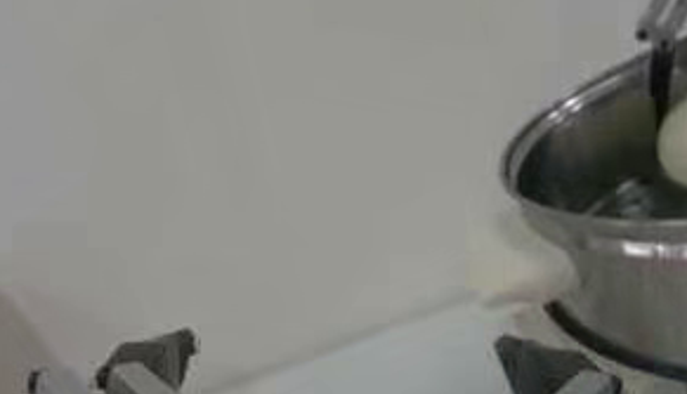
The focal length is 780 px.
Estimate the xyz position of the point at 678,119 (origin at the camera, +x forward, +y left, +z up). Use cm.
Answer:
(47.9, -20.5, 4.8)

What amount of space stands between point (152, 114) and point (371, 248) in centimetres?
25.1

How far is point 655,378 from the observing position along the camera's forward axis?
35.3 centimetres

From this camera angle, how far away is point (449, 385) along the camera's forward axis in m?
0.661

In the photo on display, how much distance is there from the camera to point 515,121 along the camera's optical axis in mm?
735

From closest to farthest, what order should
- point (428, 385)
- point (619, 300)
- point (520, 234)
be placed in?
point (619, 300) < point (520, 234) < point (428, 385)

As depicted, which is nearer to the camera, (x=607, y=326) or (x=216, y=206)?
(x=607, y=326)

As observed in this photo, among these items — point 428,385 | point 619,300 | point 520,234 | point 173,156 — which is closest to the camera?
point 619,300

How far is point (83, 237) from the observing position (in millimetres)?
774

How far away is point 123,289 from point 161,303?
1.62 inches

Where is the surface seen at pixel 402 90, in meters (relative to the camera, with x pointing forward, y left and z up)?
(0.728, -0.055, 0.100)

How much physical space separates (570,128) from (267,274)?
38.2cm

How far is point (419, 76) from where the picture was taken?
2.371 feet

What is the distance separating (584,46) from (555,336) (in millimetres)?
384

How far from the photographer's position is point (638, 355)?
0.354 m

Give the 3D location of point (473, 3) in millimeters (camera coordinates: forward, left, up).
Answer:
(701, -117, 176)

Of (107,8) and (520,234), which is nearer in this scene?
(520,234)

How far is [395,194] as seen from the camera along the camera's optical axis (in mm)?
758

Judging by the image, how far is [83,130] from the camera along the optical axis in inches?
29.17

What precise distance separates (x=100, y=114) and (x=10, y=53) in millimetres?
101

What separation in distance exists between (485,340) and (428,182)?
0.518ft

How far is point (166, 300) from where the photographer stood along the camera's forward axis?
2.611 ft

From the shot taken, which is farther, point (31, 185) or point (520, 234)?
point (31, 185)
